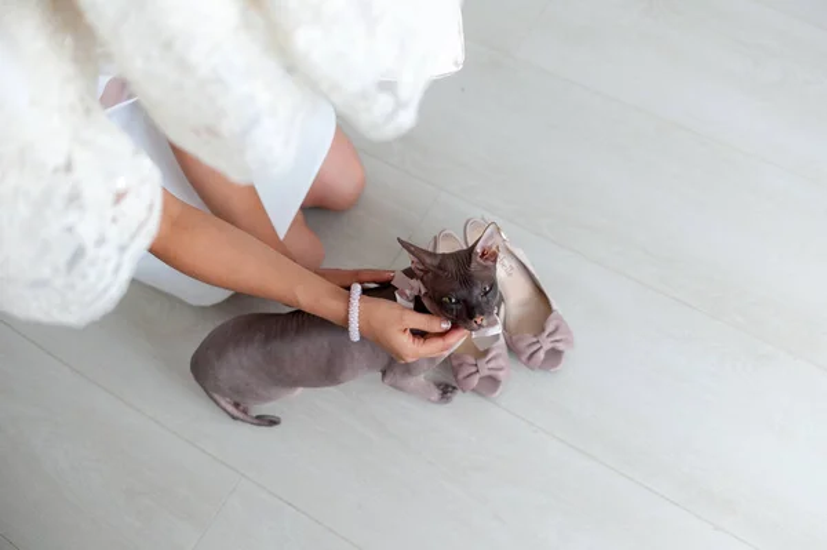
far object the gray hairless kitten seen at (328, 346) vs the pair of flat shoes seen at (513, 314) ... The pair of flat shoes.
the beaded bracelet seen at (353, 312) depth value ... 1.10 metres.
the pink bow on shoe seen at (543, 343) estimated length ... 0.08 metres.
